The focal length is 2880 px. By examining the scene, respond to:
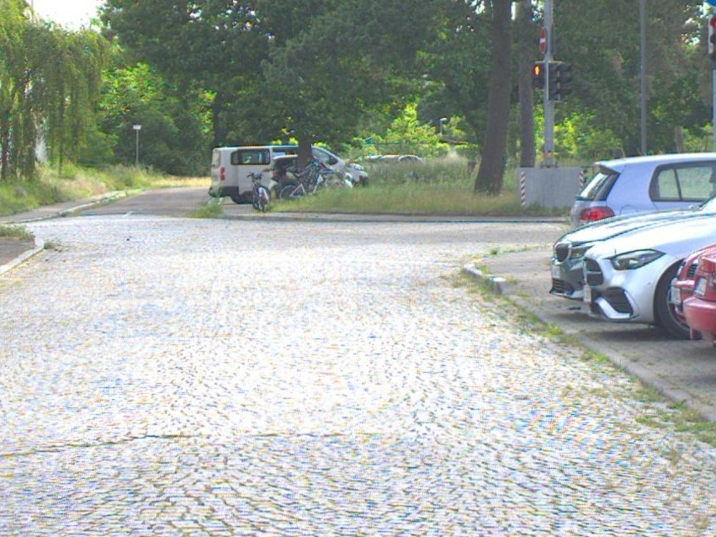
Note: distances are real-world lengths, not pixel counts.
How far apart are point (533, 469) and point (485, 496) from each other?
1.09 meters

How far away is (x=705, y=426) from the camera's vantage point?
55.0ft

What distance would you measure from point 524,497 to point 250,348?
9021mm

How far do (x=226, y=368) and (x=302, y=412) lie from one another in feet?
10.5

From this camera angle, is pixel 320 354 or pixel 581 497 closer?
pixel 581 497

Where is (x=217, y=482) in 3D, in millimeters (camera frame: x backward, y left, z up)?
(-12970, 633, -958)

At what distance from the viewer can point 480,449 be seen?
14855mm

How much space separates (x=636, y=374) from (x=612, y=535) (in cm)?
904

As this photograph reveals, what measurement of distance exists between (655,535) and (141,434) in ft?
14.4

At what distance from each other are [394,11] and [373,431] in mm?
55248

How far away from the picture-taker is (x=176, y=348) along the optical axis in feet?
71.6

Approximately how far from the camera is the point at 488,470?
13.9 m

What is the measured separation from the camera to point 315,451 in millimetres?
14490

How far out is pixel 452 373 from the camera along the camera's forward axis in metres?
19.8

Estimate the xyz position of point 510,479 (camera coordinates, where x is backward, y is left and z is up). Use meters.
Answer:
(-13.46, -0.71, -0.98)

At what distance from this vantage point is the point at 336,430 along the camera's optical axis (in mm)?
15794

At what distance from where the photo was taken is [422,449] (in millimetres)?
14787

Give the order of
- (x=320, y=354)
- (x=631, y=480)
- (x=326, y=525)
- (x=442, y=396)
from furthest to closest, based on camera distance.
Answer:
(x=320, y=354) > (x=442, y=396) > (x=631, y=480) > (x=326, y=525)

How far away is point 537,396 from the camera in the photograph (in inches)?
713

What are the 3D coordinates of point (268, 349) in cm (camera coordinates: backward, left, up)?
(-2175, 67, -61)

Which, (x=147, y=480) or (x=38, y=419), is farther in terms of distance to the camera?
(x=38, y=419)

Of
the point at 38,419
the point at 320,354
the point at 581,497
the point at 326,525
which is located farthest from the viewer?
the point at 320,354

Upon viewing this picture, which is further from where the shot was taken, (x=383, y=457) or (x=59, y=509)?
(x=383, y=457)
